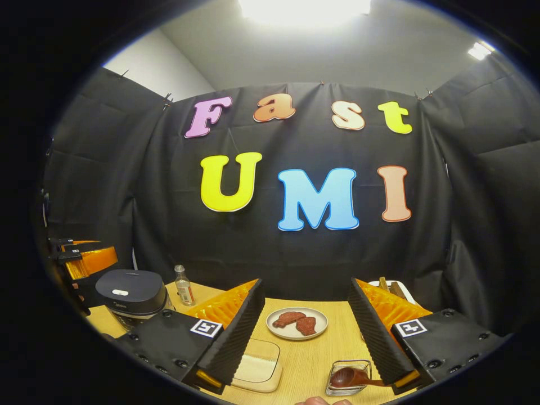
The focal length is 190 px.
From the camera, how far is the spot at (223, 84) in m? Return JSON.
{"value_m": 1.990}

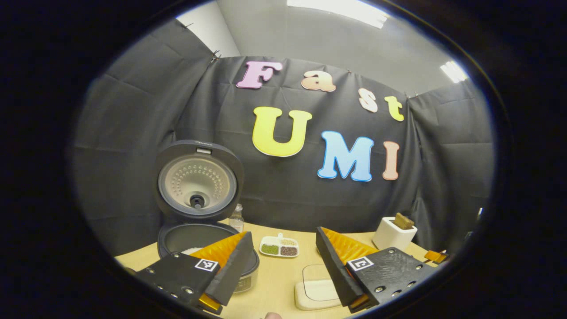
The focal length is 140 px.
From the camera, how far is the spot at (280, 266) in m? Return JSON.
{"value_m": 0.382}

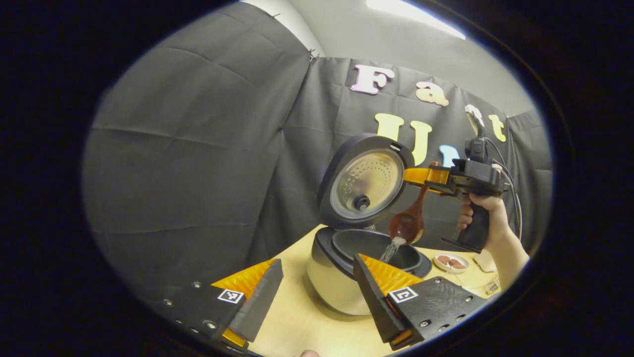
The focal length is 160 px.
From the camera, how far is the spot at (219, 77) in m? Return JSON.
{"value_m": 0.452}

